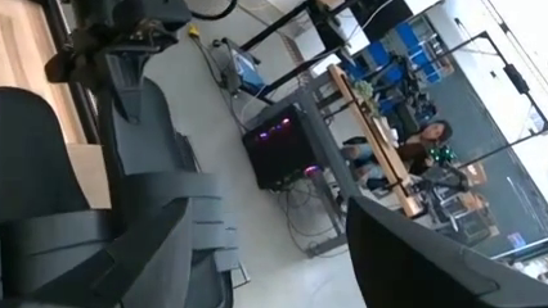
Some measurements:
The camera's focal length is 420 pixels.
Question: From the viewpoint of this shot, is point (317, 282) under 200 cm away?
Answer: nope

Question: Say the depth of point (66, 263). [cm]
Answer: 27.8 cm

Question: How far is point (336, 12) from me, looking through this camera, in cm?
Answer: 317.8 cm

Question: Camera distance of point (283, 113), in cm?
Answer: 319.9 cm

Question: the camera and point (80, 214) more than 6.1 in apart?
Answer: yep

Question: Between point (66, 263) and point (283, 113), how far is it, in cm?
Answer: 295.4 cm

